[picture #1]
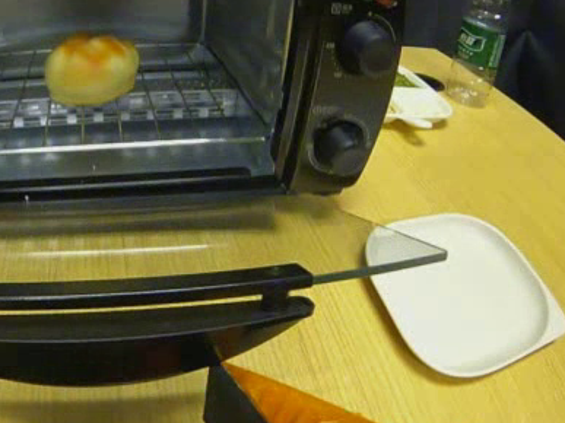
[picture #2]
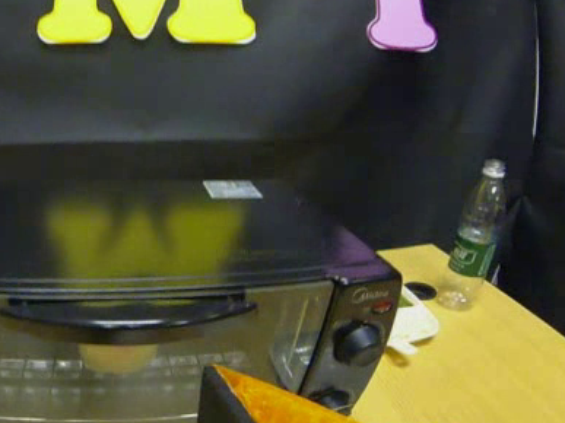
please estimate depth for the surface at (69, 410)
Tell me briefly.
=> The camera is 25.2 centimetres from the surface at (69, 410).
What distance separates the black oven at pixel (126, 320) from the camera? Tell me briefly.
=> The depth is 20.7 centimetres.
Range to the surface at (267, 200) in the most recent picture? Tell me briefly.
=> About 40.4 centimetres.
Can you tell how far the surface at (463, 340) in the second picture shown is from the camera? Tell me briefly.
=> 50.4 centimetres or so.
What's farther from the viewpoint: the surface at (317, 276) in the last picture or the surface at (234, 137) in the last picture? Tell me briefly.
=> The surface at (234, 137) in the last picture is more distant.
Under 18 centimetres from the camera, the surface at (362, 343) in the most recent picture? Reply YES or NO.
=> NO
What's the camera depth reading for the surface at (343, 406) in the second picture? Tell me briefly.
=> Approximately 30.5 centimetres.
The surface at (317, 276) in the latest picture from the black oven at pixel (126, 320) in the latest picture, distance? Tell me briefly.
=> Approximately 11.2 centimetres.
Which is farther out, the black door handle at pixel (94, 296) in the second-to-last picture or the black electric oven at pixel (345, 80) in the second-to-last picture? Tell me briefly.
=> The black electric oven is the more distant one.
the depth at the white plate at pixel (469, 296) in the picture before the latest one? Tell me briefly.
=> Roughly 27.6 centimetres.
